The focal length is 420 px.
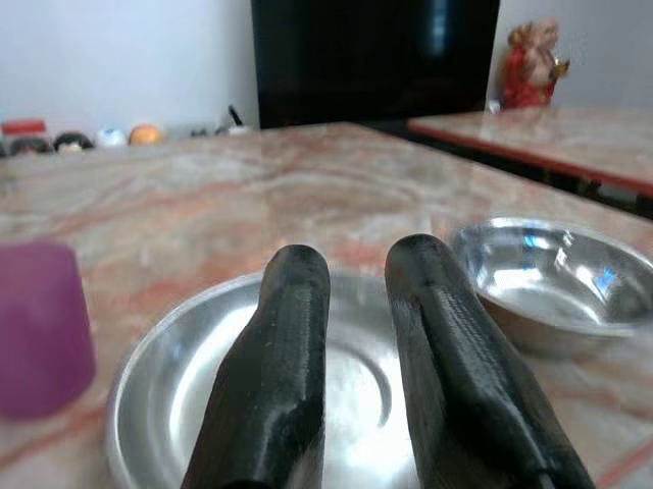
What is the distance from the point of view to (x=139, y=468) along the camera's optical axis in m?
0.177

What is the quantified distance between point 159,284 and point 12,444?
0.154 m

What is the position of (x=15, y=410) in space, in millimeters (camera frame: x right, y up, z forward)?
(-171, -90, 221)

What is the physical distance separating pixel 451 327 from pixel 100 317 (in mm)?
315

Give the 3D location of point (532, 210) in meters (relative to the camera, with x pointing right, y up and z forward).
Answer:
(0.242, 0.041, 0.498)

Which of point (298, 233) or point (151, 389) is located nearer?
point (151, 389)

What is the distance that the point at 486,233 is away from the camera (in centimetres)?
33.1

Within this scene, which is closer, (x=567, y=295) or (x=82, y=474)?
(x=82, y=474)

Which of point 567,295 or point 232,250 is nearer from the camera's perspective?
point 567,295

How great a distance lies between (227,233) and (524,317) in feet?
0.999

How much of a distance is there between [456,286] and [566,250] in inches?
11.69

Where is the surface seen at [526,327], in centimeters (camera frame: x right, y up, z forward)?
(11.7, -5.0, 24.8)

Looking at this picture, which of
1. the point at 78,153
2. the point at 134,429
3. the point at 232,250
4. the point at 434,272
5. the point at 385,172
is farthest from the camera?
the point at 78,153

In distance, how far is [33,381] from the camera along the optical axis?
213 millimetres

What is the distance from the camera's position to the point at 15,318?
0.193 metres

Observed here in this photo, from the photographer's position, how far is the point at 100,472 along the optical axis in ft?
0.654

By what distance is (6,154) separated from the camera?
1.048m

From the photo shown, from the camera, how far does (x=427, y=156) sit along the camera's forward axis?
723 mm

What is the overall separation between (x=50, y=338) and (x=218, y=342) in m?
0.090

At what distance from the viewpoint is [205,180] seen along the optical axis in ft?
1.975

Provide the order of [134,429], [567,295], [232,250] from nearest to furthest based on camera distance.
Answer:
[134,429] < [567,295] < [232,250]

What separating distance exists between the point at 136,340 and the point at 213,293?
67mm

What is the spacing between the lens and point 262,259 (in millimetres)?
387
